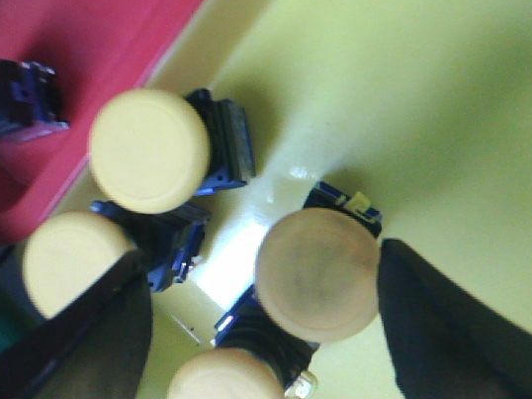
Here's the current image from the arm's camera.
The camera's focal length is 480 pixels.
**Question:** If you were aiming the camera, would you swing it left or right to put the yellow tray located at (439, 72) dead centre?
**Answer:** right

**Question:** To put the yellow tray located at (439, 72) at the image centre by turning the camera, should the camera turn left or right?
**Answer:** right

